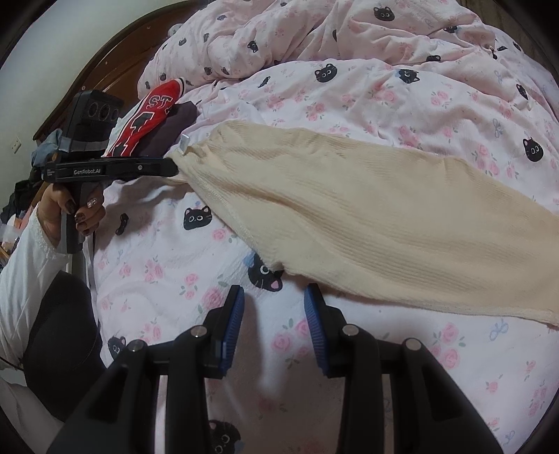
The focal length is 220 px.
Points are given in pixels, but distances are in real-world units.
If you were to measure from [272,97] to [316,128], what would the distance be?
4.40 inches

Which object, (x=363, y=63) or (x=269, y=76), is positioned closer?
(x=363, y=63)

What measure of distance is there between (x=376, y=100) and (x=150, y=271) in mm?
288

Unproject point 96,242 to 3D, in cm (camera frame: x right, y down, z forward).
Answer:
(-27.5, 1.3, 24.7)

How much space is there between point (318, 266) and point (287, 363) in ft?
0.187

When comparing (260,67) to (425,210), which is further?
(260,67)

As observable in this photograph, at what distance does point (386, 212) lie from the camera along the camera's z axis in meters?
0.124

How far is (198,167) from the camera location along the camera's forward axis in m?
0.184

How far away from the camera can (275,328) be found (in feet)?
0.376

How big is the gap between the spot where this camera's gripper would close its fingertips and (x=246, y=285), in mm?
21

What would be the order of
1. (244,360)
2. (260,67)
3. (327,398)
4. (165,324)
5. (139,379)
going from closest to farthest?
(139,379) < (327,398) < (244,360) < (165,324) < (260,67)

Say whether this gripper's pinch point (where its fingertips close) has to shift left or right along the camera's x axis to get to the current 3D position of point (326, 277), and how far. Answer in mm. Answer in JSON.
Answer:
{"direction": "right", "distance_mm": 28}

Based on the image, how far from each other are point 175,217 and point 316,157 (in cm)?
14.7

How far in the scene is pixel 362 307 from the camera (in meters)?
0.108

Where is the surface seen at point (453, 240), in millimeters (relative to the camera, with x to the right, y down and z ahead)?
(111, 4, 99)

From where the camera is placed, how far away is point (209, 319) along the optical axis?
0.283 ft

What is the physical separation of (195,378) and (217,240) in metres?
0.124

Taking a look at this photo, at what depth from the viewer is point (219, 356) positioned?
0.222 feet

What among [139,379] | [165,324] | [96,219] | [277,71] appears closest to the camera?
[139,379]

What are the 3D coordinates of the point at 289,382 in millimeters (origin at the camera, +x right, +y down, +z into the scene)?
(8, 78, 93)

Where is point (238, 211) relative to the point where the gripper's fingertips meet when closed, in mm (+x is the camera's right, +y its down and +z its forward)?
(-27, -52, 26)

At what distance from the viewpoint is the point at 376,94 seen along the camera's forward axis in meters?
0.178

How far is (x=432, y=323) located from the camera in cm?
8.9

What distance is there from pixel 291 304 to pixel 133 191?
0.286m

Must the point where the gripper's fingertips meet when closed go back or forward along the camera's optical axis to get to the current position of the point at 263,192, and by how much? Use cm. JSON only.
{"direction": "forward", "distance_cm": 2.2}

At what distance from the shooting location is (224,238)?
6.60 inches

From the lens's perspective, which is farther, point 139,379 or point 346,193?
point 346,193
